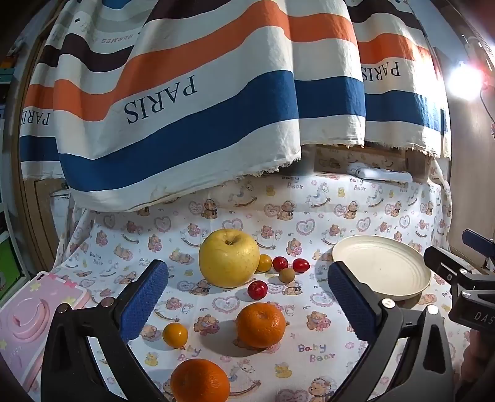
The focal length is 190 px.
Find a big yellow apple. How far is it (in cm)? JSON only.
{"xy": [229, 253], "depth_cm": 23.4}
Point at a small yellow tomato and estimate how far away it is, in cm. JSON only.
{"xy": [174, 334], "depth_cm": 14.8}
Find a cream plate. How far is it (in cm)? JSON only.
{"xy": [392, 268], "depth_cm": 25.0}
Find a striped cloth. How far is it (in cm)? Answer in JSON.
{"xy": [152, 101], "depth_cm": 23.6}
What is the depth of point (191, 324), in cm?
18.6
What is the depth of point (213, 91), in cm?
22.6
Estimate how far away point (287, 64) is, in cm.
18.1
